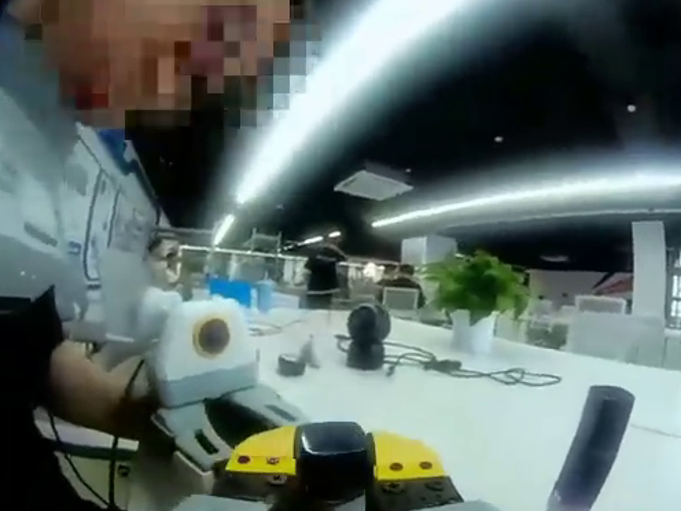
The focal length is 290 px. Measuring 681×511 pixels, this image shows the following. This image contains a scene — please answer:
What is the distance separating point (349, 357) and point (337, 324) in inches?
22.47

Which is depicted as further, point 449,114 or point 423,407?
point 449,114

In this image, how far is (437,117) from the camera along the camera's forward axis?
8.046ft

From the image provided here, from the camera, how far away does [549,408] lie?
333mm

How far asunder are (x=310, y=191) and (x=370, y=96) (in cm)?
244.1

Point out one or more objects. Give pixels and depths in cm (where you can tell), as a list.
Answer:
- potted plant (477, 294): 77.9 cm
- tall black stick-shaped container (589, 455)

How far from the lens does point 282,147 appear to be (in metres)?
3.279

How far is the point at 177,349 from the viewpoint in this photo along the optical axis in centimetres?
14.5

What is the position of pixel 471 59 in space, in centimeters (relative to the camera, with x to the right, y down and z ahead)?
(94.2, -149.7, 164.3)

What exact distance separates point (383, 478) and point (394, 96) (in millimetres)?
2720

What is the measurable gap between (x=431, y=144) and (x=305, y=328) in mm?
2681

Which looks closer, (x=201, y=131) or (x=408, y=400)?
(x=408, y=400)

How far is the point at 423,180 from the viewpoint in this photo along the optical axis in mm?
3743

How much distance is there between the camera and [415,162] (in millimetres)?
3360

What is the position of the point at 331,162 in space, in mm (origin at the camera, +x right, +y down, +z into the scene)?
(-119, -1222, 3693)

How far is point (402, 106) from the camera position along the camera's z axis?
7.877 ft

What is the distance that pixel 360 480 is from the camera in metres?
0.080

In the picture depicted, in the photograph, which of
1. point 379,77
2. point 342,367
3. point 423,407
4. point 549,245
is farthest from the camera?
point 549,245
